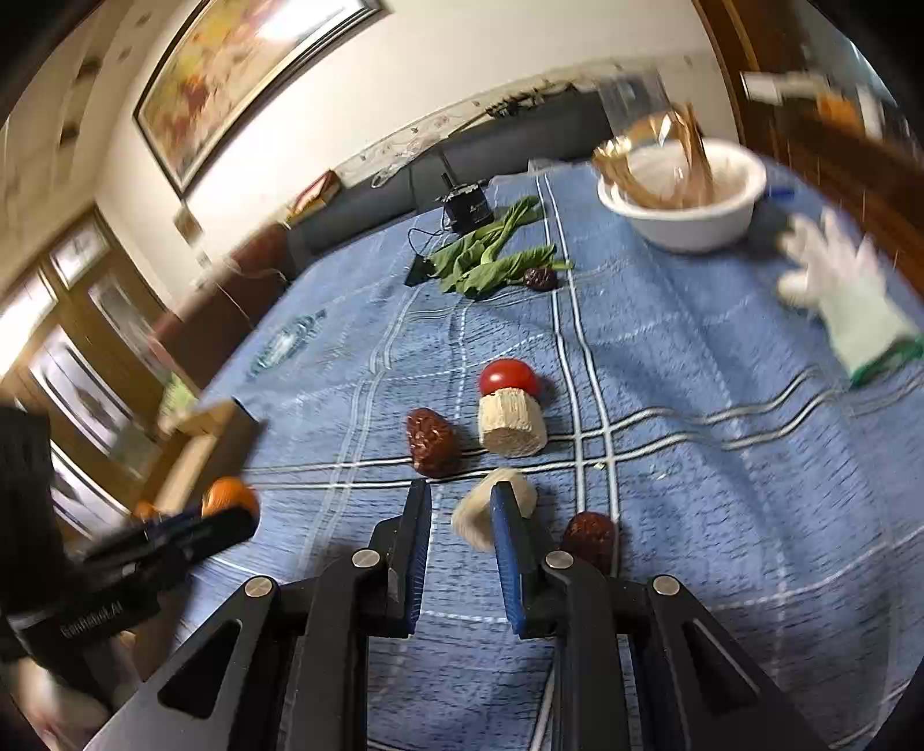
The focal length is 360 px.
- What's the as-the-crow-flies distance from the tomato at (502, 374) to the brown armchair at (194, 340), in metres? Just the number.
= 1.67
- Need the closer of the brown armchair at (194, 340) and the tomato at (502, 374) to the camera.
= tomato
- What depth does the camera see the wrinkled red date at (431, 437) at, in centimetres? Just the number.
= 18
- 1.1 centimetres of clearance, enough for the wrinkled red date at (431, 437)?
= no
